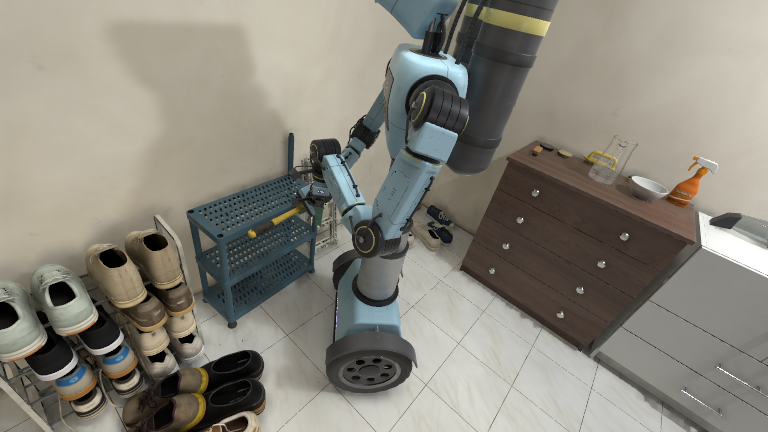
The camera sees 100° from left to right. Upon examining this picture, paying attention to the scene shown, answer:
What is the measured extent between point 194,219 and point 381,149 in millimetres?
1249

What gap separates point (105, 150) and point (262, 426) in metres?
1.08

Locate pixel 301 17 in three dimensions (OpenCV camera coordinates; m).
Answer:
(-0.323, -0.778, 1.262)

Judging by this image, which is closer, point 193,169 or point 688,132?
point 193,169

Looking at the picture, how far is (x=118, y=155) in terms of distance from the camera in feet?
3.39

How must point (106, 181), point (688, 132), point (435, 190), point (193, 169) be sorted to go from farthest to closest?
1. point (435, 190)
2. point (688, 132)
3. point (193, 169)
4. point (106, 181)

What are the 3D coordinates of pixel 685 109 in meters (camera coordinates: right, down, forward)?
(1.368, -0.483, 1.461)

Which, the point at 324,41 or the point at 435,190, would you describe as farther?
the point at 435,190

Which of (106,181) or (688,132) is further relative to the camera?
(688,132)

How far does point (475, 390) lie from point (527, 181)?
1013 mm

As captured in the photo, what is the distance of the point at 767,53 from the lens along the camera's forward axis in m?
1.26

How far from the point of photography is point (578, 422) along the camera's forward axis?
4.682 feet

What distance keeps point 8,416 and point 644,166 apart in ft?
9.12

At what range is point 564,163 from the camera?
1.67 meters

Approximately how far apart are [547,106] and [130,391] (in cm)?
229.4

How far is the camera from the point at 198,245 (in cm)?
134.1

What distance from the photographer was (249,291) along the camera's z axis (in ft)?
5.17

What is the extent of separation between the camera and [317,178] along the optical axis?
0.93 meters

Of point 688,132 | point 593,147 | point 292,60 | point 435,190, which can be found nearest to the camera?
point 292,60

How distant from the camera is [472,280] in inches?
79.97

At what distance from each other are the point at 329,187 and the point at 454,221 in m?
1.76

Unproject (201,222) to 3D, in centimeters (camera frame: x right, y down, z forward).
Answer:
(-68.9, 2.5, 121.5)

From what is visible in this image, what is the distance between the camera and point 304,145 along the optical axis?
1.61m
